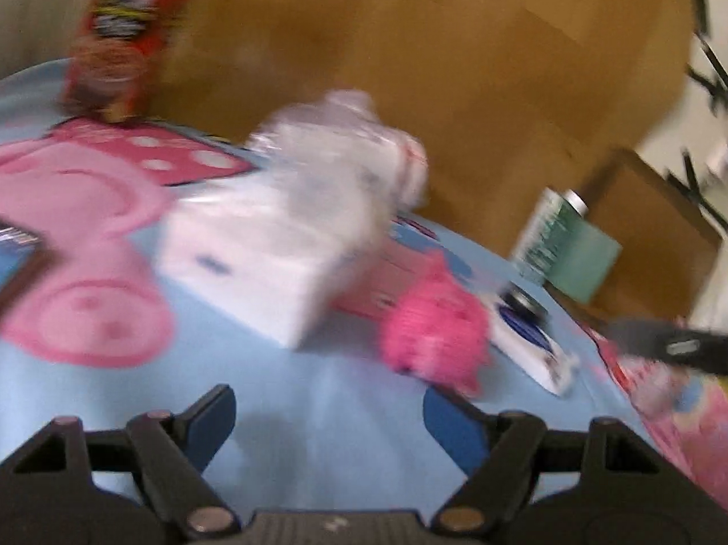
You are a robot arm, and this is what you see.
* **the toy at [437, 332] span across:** 5.1 centimeters
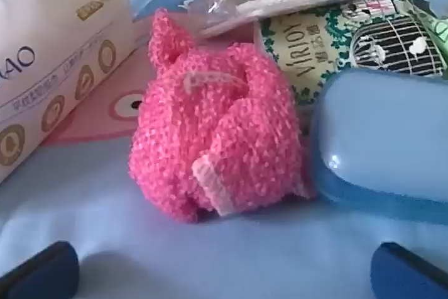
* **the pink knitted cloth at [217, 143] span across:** 5.1 centimeters
